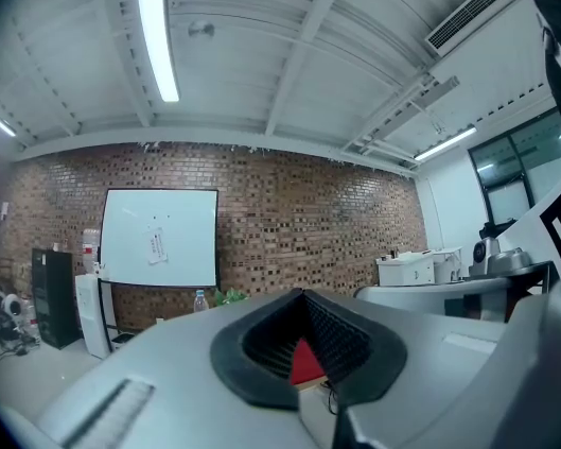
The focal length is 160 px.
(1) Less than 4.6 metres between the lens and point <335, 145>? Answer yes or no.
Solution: Yes.
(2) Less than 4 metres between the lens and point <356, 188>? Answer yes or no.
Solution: Yes.
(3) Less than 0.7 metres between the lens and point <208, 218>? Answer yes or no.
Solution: No.
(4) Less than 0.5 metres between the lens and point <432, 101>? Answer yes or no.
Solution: No.
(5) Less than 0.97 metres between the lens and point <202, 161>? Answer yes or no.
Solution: No.
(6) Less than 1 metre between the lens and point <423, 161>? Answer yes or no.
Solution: No.
